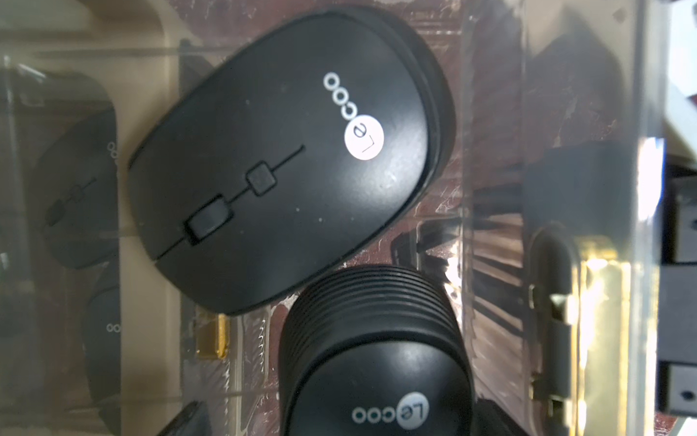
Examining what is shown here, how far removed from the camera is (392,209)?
0.08 m

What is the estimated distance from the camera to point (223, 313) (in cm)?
9.2

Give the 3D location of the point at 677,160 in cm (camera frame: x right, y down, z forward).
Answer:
(9.8, -1.6, 10.1)

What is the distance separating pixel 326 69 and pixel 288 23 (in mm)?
15

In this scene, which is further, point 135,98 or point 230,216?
point 135,98

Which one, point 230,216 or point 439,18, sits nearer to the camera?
point 230,216

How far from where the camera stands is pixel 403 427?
3.30 inches

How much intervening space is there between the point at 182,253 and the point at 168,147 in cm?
2.7

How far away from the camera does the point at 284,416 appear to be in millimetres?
84

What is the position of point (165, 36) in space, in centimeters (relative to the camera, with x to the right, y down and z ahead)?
(-6.0, -5.5, 10.6)

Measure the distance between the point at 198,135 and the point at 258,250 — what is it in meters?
0.03

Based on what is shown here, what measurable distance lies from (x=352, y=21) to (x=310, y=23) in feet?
0.03

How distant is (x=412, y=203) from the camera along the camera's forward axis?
0.09m

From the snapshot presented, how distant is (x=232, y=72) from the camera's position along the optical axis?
8.3 cm

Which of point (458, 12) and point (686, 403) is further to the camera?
point (458, 12)

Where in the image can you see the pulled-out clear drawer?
(500, 141)

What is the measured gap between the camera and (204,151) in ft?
0.28

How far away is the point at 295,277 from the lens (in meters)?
0.09
